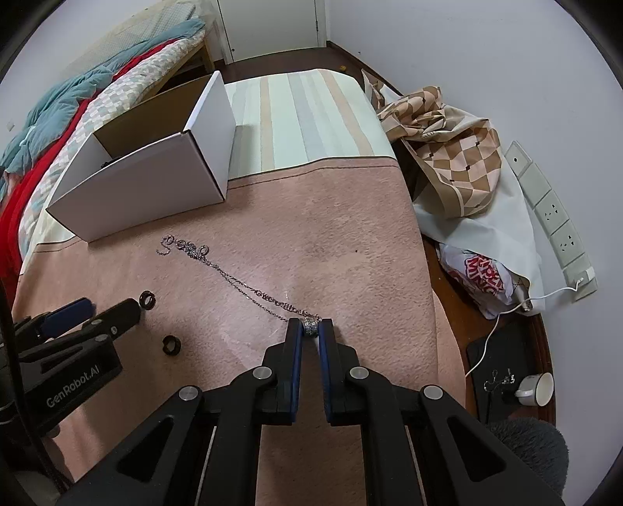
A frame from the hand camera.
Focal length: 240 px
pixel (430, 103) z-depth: 47.5 centimeters.
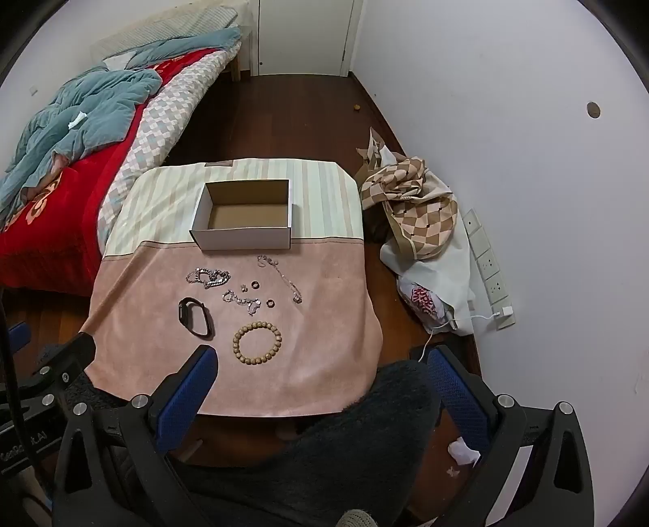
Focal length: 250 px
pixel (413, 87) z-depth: 100.2 centimeters.
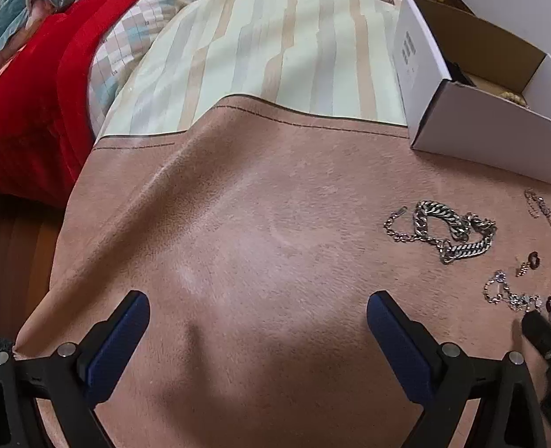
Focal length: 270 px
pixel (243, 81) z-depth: 20.0 centimeters.
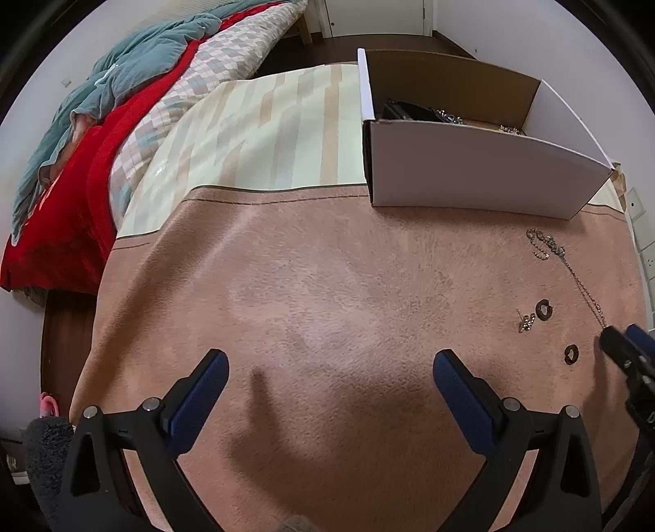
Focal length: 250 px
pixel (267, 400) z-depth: 13.2 centimeters.
